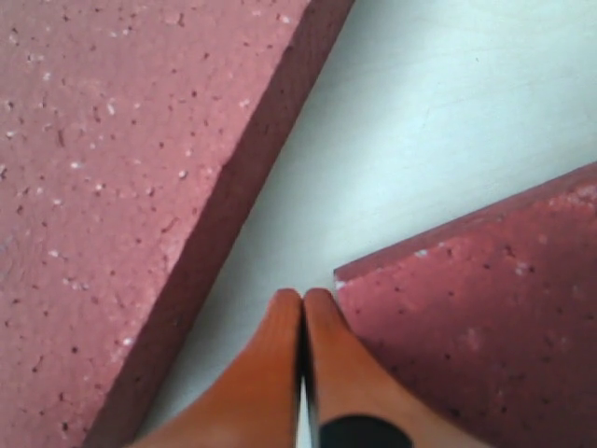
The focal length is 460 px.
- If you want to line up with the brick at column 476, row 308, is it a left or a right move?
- Easy: right.
